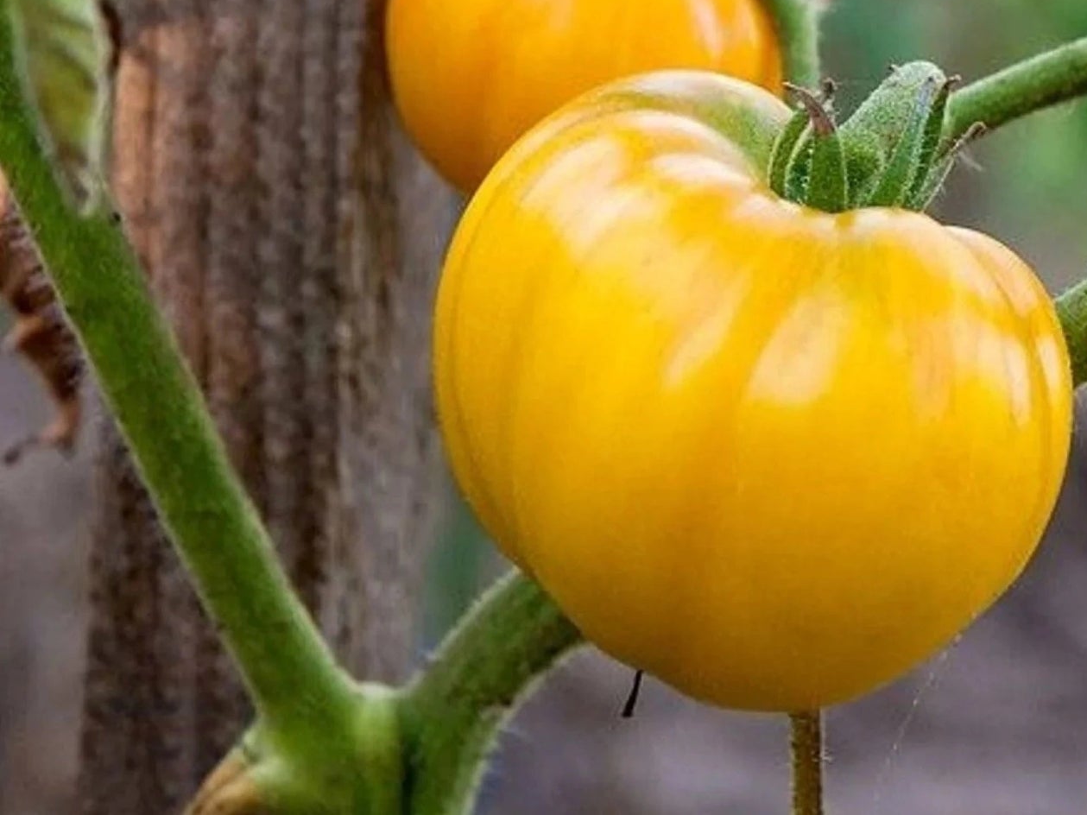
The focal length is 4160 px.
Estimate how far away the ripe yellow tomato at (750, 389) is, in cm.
53.0
